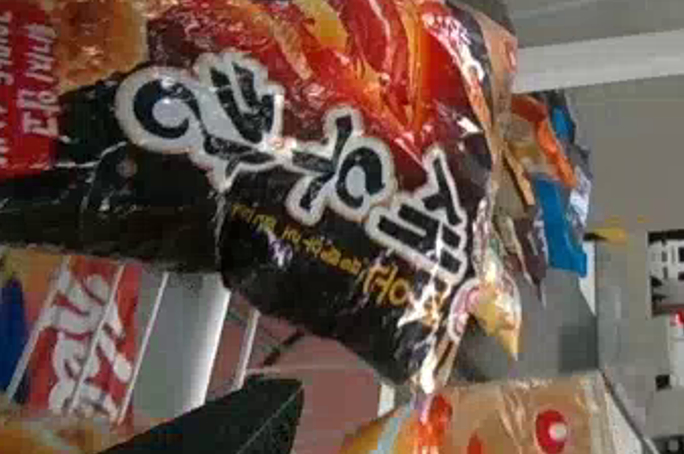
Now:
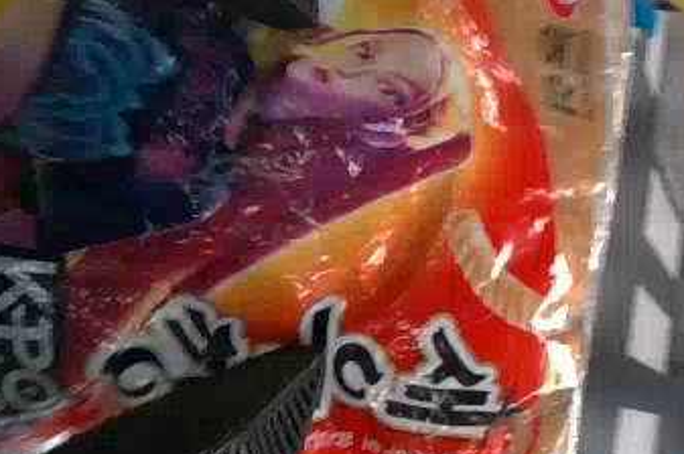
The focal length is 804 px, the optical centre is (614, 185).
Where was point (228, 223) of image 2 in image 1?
out of view
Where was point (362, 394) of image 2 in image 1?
out of view
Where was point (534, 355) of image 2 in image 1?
out of view
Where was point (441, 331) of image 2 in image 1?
out of view
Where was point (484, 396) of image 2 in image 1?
out of view
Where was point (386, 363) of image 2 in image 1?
out of view
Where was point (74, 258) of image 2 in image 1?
out of view
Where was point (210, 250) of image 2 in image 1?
out of view
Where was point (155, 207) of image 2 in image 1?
out of view
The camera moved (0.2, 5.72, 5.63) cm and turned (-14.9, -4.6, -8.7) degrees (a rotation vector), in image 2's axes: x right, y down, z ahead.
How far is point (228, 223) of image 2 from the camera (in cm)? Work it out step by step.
Same point in image 1: out of view, so can't triangulate
Depth ≈ 14.7 cm
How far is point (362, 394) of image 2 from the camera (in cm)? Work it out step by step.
Same point in image 1: out of view, so can't triangulate
Depth ≈ 16.4 cm
